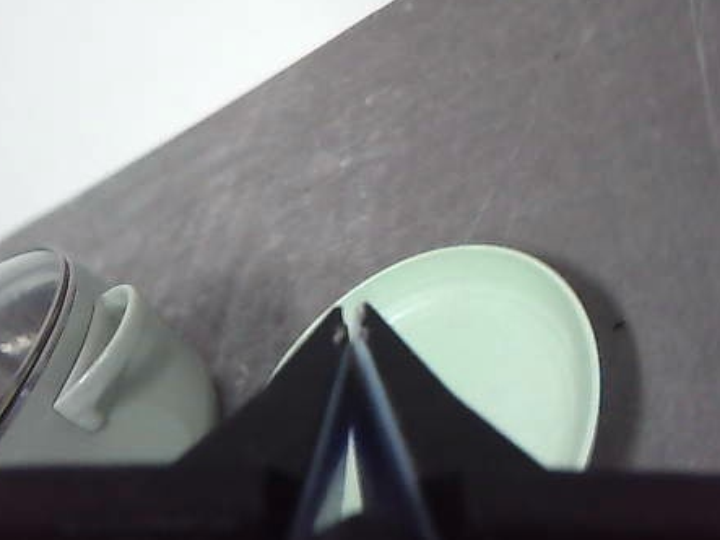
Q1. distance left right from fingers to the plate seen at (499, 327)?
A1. About 7.4 cm to the right.

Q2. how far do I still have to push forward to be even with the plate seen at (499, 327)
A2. 20.0 cm from the fingertips.

